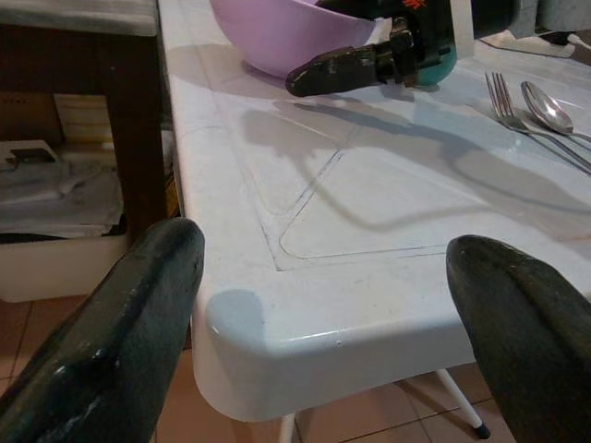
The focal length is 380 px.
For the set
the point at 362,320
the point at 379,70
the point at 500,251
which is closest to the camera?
the point at 500,251

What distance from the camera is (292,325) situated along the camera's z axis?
12.6 cm

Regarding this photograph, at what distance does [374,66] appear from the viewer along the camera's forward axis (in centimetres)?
23.8

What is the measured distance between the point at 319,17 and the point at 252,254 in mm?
176

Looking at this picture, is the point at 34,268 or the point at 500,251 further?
the point at 34,268

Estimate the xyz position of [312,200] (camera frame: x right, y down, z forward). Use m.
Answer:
(0.006, -0.010, 0.181)

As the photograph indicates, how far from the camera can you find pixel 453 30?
0.207 metres

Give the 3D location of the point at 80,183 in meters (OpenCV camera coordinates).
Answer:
(-0.519, -0.089, 0.883)

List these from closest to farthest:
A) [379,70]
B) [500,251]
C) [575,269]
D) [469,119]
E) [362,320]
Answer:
1. [500,251]
2. [362,320]
3. [575,269]
4. [379,70]
5. [469,119]

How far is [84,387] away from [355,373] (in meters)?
0.105

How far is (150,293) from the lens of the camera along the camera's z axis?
68 millimetres

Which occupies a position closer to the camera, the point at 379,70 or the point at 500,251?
the point at 500,251

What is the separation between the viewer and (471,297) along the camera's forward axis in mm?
88

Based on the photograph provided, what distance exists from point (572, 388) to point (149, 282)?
0.241ft

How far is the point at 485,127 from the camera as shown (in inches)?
11.85

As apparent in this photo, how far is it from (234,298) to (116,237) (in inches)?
32.76

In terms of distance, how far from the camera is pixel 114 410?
5.8 centimetres

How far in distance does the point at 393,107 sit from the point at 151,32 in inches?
11.64

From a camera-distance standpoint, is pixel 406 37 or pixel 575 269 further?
pixel 406 37

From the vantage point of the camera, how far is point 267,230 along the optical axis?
0.522 ft

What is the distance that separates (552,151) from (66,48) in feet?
1.610

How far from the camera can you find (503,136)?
11.55 inches

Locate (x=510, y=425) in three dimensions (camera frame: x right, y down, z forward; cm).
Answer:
(4.2, 4.1, 7.4)
